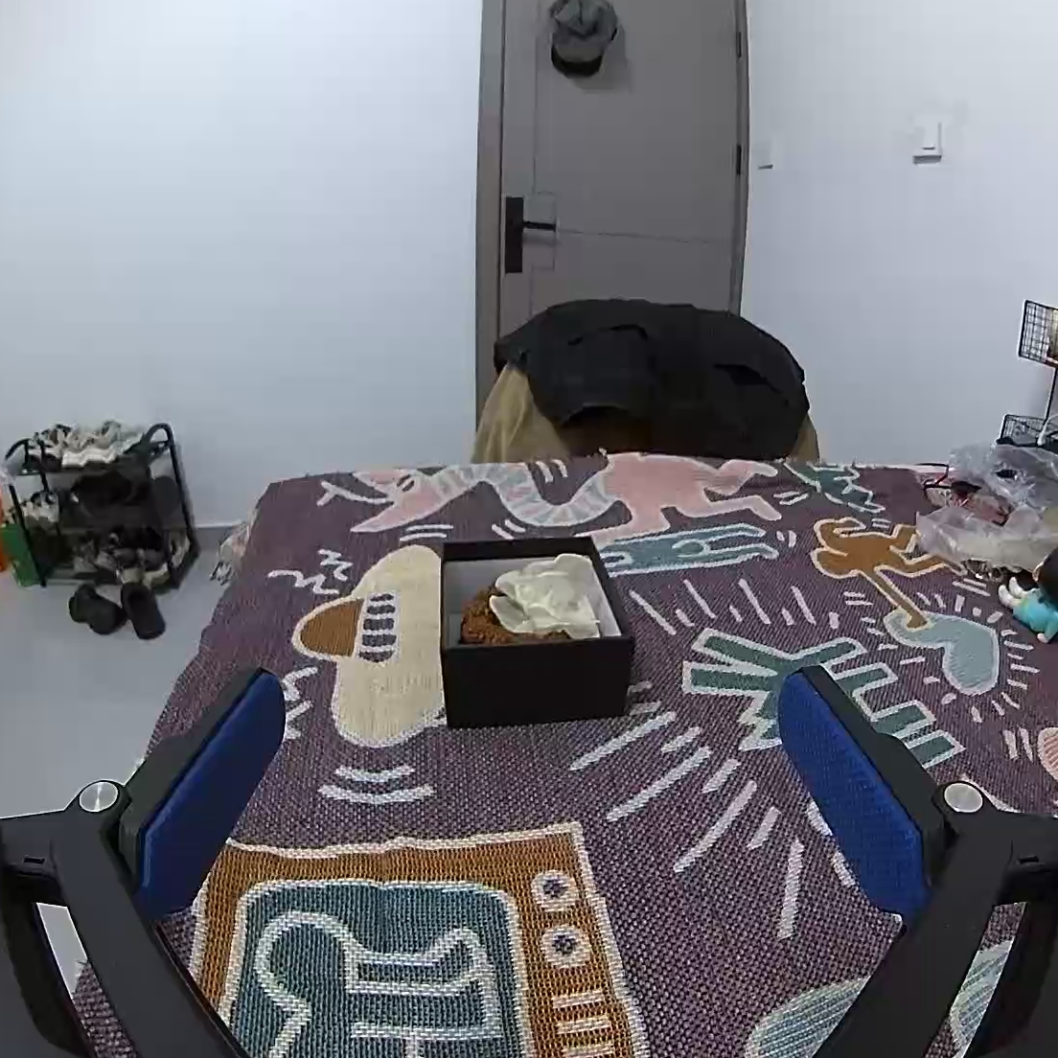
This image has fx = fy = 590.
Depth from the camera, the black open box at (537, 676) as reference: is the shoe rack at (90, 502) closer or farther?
farther

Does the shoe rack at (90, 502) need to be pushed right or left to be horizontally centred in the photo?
right

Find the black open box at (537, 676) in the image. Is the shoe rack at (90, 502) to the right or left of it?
left

